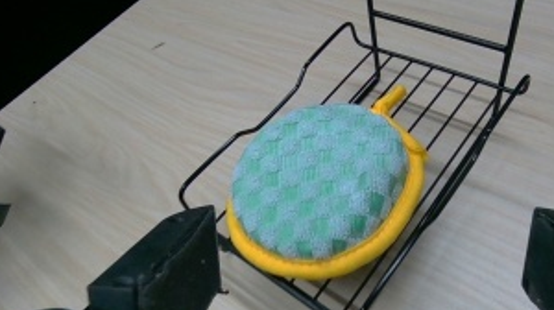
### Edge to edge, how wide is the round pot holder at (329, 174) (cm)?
approximately 11.7 cm

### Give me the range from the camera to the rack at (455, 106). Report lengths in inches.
approximately 12.4 in

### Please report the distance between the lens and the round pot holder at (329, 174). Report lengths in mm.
approximately 222 mm

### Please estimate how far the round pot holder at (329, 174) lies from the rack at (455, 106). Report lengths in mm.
approximately 148 mm

